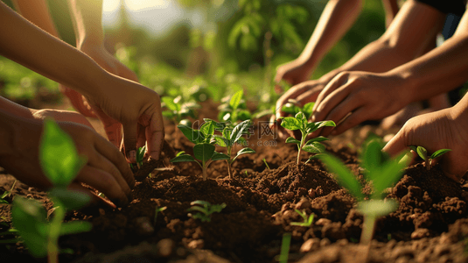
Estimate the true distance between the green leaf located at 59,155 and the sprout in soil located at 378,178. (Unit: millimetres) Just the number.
235
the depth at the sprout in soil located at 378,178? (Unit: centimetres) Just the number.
25.4
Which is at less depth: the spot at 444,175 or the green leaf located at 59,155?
green leaf located at 59,155
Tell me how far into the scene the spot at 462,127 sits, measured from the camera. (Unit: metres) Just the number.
0.361
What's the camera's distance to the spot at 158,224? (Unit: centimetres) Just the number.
32.0
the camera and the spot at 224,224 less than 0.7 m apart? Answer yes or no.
Yes
